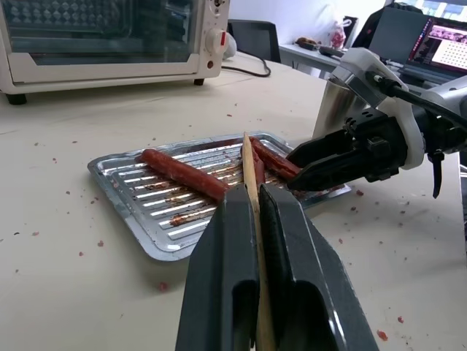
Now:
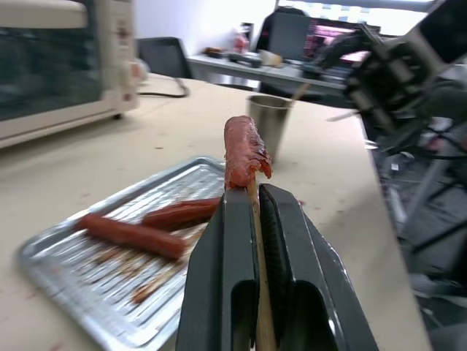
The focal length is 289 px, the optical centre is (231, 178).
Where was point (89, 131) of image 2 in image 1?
[172, 90]
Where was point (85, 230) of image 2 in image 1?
[146, 163]
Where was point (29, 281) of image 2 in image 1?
[95, 187]
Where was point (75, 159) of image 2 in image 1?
[154, 109]
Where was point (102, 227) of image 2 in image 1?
[160, 161]
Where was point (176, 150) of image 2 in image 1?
[245, 119]
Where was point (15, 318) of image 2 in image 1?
[79, 209]
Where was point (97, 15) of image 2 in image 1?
out of view
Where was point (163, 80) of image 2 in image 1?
[249, 59]
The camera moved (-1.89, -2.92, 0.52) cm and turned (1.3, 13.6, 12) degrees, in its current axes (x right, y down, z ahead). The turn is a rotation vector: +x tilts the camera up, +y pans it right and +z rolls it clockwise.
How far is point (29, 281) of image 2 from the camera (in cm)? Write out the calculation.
Same point in image 1: (95, 187)
Lens distortion: small
Corrected for the turn = (95, 187) rotated by (-1.3, -13.6, -12) degrees = (6, 236)
Shift in y = 236 − 281 = -45 px
Pixels from centre = 236 − 178 = 58 px
Depth = (focal length × move down − pixels from centre × move ahead) / shift = (289 × (-2.92) − 58 × 0.52) / (-45) = (-843.88 − 30.16) / (-45) = -874.04 / (-45) = 19.4 cm
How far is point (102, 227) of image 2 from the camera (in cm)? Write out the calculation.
Same point in image 1: (160, 161)
Lens distortion: small
Corrected for the turn = (160, 161) rotated by (-1.3, -13.6, -12) degrees = (80, 190)
Shift in y = 190 − 227 = -37 px
Pixels from centre = 190 − 178 = 12 px
Depth = (focal length × move down − pixels from centre × move ahead) / shift = (289 × (-2.92) − 12 × 0.52) / (-37) = (-843.88 − 6.24) / (-37) = -850.12 / (-37) = 23.0 cm
